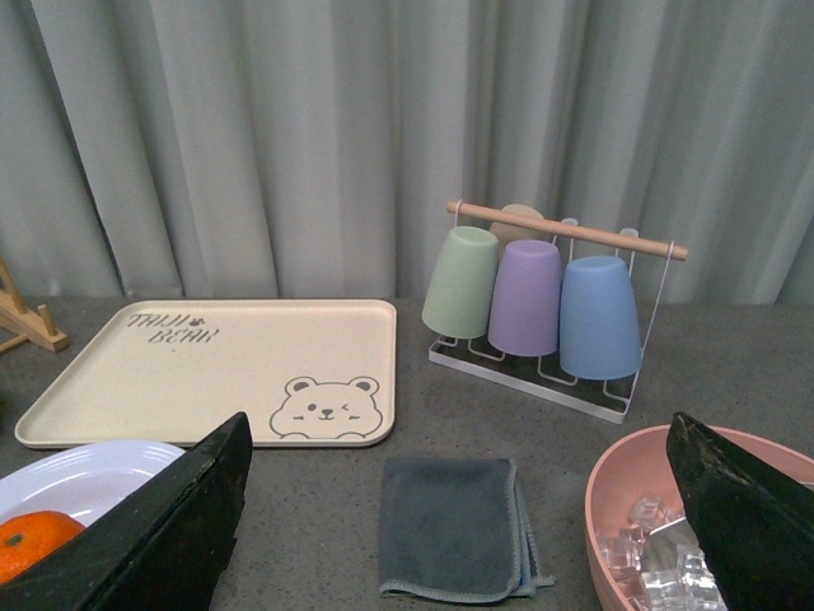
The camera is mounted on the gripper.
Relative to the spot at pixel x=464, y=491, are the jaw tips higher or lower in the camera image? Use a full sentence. The jaw tips are higher in the camera image.
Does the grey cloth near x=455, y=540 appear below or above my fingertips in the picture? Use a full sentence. The grey cloth near x=455, y=540 appears below the fingertips in the picture.
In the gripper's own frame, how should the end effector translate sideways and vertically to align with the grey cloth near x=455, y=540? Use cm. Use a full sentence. To center the grey cloth near x=455, y=540 on the tool axis, the gripper moves 2.9 centimetres to the right and 28.3 centimetres down.
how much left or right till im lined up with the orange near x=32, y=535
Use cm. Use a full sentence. In the left-right direction, the orange near x=32, y=535 is displaced from the claw by 26.0 centimetres to the left.
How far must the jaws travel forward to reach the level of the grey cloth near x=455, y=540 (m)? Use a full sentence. Counting only the direction the gripper points, the grey cloth near x=455, y=540 is ahead of the jaw tips by 0.177 metres.
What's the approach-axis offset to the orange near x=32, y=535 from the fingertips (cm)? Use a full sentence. Along the tool axis, the orange near x=32, y=535 sits beyond the tool tip by 13.9 centimetres.
